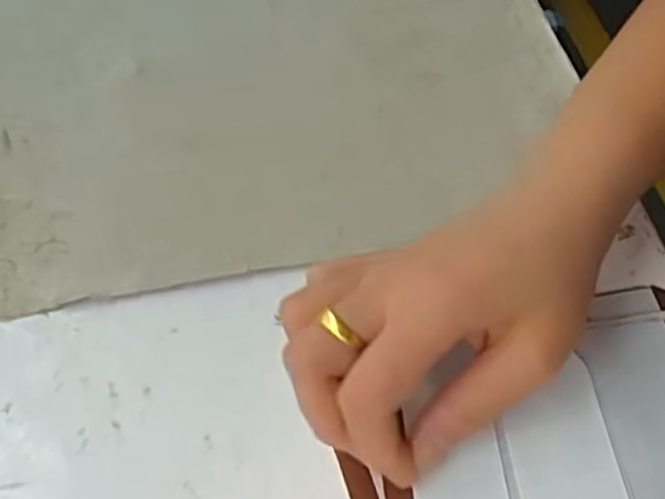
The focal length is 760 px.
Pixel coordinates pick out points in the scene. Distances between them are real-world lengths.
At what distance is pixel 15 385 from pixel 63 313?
32 mm

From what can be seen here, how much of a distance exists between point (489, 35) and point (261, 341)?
0.22 meters

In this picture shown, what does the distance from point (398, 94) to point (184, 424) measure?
20.3 cm

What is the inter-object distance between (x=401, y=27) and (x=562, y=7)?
1.34 m

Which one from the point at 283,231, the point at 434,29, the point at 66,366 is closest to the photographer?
the point at 66,366

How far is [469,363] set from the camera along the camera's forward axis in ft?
0.81

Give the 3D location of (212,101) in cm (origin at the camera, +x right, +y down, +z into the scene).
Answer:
(-5.5, -7.0, 38.8)

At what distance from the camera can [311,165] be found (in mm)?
367

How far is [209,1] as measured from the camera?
0.43 m

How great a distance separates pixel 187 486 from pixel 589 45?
1.62 m

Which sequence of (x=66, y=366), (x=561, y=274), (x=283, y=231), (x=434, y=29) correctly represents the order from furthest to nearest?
(x=434, y=29)
(x=283, y=231)
(x=66, y=366)
(x=561, y=274)

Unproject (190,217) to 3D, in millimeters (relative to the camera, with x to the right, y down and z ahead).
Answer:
(-56, -12, 332)

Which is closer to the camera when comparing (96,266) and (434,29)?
(96,266)

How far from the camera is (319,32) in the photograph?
415mm

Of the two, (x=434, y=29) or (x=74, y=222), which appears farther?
(x=434, y=29)

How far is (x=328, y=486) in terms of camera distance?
253 millimetres

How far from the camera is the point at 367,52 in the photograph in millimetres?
408

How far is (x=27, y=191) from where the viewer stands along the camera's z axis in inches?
13.74

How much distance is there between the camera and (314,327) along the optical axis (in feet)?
0.79

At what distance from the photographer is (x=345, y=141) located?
0.37m

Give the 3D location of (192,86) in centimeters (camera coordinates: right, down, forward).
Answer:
(-6.4, -7.8, 39.2)

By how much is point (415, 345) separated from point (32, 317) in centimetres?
15.8

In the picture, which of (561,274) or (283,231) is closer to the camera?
(561,274)
